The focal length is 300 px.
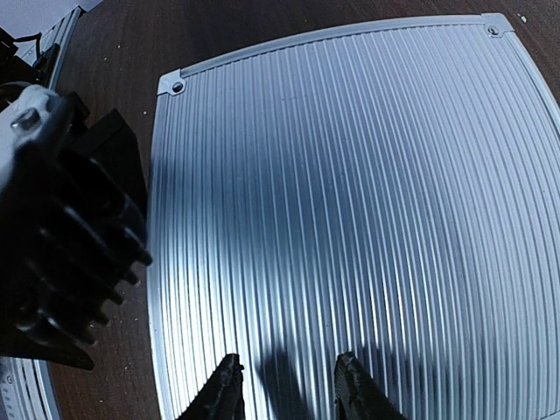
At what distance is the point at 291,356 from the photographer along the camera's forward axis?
9.5 cm

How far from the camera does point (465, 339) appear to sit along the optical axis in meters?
0.083

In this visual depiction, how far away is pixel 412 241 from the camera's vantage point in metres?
0.096

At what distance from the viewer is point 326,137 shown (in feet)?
0.374

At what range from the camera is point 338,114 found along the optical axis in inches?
4.57

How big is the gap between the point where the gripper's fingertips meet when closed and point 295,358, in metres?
0.004

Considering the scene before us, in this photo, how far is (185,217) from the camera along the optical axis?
12.0 centimetres

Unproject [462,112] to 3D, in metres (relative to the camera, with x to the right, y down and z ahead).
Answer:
(0.074, -0.040, 0.104)

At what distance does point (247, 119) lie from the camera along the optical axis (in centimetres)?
12.5

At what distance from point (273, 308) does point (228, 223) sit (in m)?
0.036

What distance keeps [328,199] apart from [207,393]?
76mm

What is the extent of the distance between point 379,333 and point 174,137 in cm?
12.1

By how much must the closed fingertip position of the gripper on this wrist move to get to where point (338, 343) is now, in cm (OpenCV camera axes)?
(1.7, -0.9, 0.1)

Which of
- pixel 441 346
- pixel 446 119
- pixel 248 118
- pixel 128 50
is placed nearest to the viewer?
pixel 441 346

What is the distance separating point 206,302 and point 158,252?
3.2cm

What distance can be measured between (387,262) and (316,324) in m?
0.032

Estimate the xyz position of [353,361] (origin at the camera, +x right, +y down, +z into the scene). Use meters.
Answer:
(0.021, 0.047, 0.081)

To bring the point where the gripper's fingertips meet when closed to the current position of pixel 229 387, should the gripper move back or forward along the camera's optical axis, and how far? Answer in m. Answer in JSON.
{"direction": "back", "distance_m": 0.017}

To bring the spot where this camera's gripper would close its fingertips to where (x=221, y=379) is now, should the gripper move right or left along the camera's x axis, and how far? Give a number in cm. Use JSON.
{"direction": "left", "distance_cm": 1.9}

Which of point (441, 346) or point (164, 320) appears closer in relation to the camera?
point (441, 346)

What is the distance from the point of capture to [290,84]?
12.6 centimetres

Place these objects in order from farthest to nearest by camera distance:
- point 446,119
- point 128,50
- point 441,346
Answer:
point 128,50 → point 446,119 → point 441,346

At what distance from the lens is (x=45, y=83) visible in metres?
0.300

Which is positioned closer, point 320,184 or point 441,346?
point 441,346

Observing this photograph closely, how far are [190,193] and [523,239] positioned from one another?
0.443ft

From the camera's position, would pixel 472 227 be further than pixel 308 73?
No

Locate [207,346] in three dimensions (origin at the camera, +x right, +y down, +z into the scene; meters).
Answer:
(-0.029, 0.053, 0.103)
